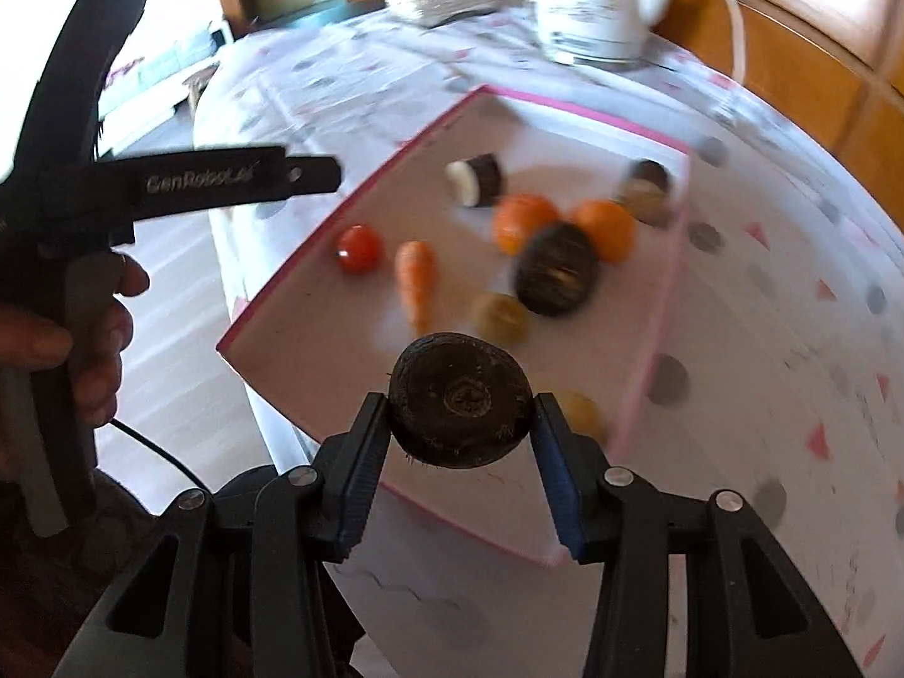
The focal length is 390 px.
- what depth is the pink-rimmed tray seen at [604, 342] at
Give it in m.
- 0.190 m
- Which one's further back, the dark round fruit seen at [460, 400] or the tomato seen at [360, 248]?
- The tomato
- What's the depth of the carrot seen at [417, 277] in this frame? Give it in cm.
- 19.8 cm
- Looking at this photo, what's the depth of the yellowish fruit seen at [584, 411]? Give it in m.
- 0.151 m
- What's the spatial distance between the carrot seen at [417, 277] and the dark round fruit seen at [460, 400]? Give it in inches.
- 4.1 in
